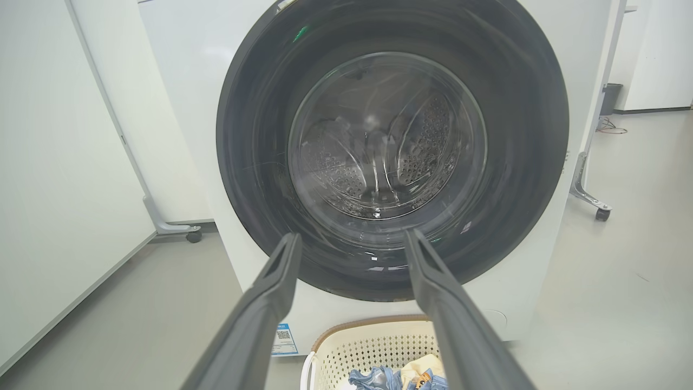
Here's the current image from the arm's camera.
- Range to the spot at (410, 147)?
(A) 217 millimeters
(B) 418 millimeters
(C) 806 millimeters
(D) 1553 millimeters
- (B) 418 millimeters
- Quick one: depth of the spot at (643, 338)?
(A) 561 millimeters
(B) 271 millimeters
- (A) 561 millimeters
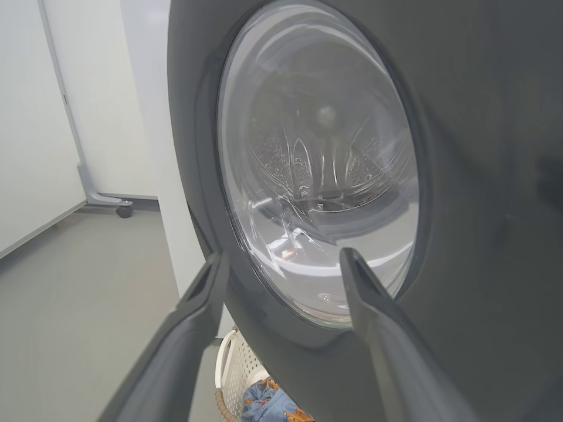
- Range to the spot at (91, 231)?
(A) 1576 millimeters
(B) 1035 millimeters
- (B) 1035 millimeters
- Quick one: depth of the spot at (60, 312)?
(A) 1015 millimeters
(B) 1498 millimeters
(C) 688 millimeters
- (C) 688 millimeters
